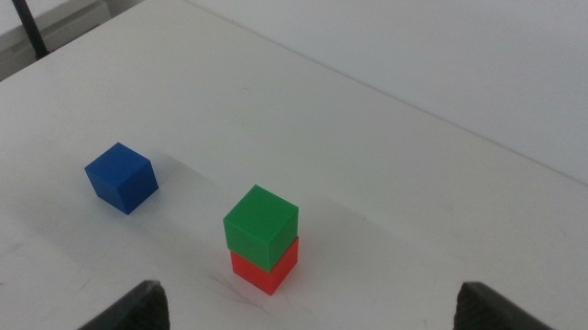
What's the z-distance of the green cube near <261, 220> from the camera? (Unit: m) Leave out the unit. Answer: 0.424
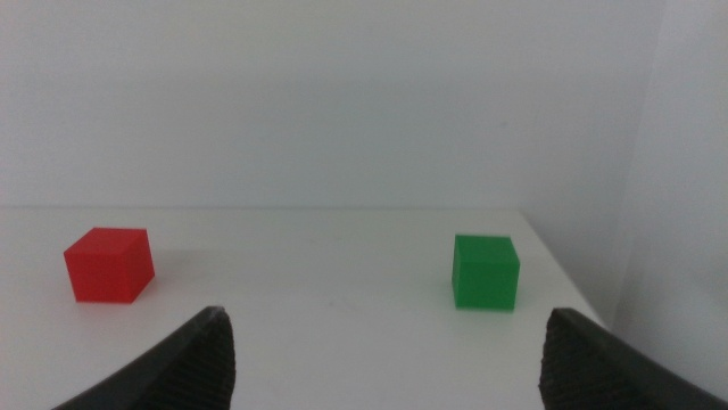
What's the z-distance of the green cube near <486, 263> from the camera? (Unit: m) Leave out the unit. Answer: 0.429
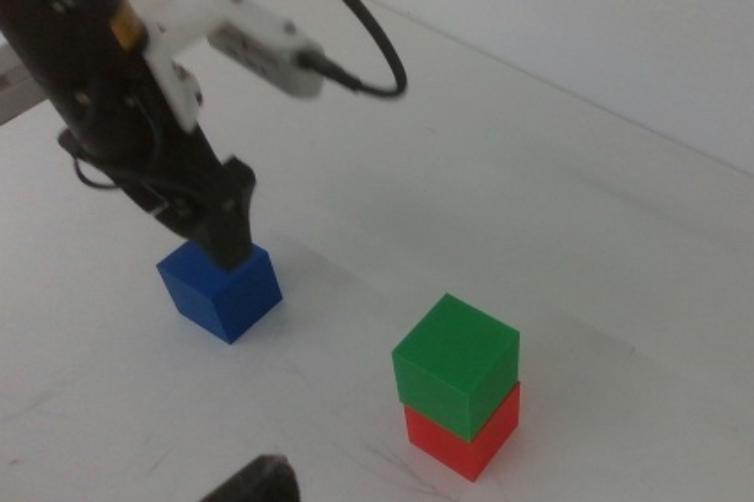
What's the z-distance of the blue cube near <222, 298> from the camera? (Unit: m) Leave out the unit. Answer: 0.513
